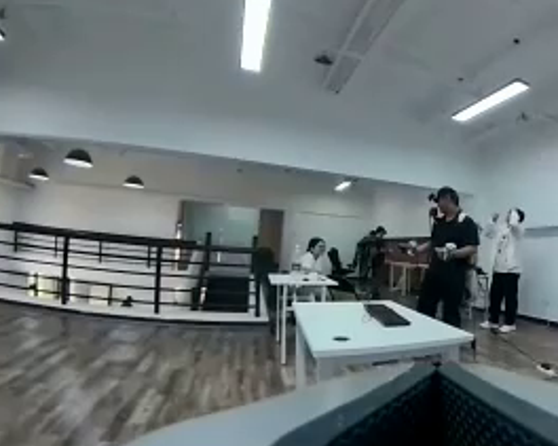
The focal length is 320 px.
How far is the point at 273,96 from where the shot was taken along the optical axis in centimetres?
451.0

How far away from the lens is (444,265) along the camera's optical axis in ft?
8.039

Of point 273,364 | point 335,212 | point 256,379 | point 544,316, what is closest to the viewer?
point 256,379

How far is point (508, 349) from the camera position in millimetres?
2610

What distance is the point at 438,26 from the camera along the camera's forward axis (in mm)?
2696

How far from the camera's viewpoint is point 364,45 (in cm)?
335.4

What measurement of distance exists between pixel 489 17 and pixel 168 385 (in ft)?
13.861

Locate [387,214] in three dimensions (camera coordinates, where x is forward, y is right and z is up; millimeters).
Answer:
(6312, 2171, 172)

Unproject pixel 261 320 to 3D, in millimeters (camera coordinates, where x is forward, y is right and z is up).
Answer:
(4334, -274, -1257)

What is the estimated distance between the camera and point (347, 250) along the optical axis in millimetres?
6426

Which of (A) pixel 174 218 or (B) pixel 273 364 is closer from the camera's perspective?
(B) pixel 273 364

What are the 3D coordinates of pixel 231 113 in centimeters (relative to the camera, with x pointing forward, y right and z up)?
(444.5, -68.8, 144.5)

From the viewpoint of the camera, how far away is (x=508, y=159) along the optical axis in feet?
13.350

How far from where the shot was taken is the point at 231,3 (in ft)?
10.760

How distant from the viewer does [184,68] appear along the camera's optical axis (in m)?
4.383

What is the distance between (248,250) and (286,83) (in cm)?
235.8

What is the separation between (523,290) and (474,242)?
2583 millimetres

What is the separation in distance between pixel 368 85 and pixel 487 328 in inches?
149.83

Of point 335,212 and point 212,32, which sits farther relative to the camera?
point 335,212

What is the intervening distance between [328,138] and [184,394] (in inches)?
140.38

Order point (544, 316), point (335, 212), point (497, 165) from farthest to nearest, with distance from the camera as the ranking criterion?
point (335, 212), point (497, 165), point (544, 316)

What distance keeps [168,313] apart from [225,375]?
1.908 m
